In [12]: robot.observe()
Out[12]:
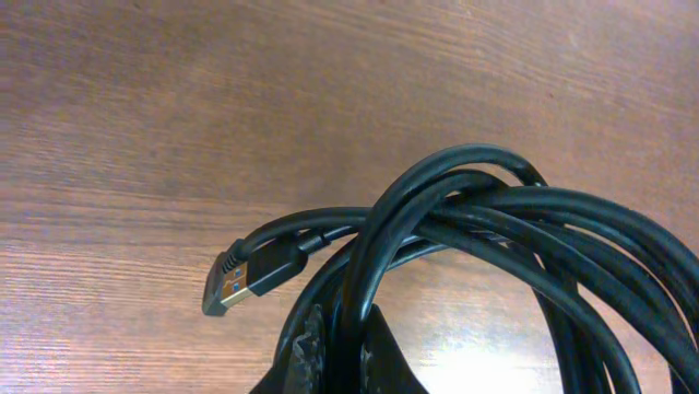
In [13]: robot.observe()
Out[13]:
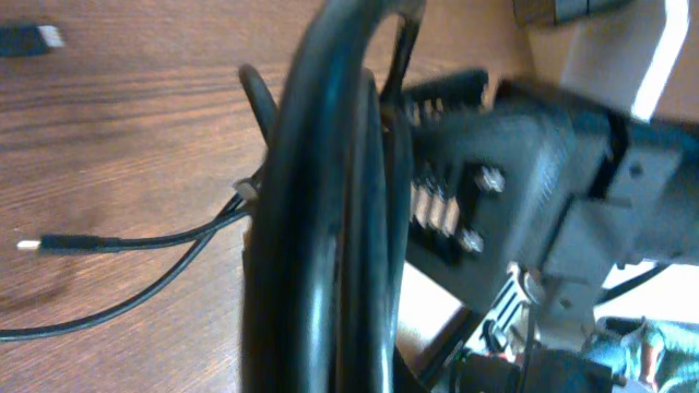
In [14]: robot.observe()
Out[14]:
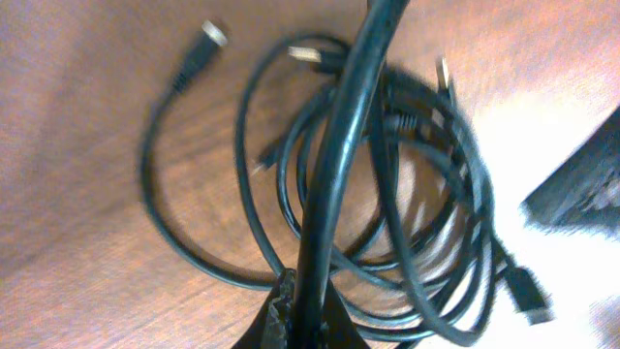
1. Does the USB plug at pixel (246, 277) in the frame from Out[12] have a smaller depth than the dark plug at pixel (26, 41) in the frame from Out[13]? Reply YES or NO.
YES.
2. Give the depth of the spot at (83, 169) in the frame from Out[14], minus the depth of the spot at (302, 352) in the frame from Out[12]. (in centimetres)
11.4 cm.
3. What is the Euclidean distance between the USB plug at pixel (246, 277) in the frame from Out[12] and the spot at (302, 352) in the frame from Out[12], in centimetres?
6.5 cm.
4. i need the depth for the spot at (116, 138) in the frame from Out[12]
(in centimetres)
21.0 cm.
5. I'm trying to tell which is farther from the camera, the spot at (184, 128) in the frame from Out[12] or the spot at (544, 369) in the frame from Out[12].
The spot at (544, 369) in the frame from Out[12].
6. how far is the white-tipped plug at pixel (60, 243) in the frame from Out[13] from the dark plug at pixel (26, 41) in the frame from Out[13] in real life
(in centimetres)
11.2 cm.
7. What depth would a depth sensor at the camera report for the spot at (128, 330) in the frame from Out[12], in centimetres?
20.1 cm.
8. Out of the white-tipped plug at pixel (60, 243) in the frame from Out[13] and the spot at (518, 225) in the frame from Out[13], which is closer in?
The spot at (518, 225) in the frame from Out[13].
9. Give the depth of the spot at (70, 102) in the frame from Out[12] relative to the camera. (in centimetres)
20.5 cm.
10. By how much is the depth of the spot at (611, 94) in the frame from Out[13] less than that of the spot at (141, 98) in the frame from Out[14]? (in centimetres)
6.6 cm.
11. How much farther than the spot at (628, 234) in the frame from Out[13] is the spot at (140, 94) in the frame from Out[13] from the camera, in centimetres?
12.9 cm.
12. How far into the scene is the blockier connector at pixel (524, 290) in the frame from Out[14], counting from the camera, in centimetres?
19.2 cm.
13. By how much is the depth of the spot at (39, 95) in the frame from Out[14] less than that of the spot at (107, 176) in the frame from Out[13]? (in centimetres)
3.2 cm.
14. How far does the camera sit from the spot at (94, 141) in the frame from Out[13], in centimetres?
21.0 cm.
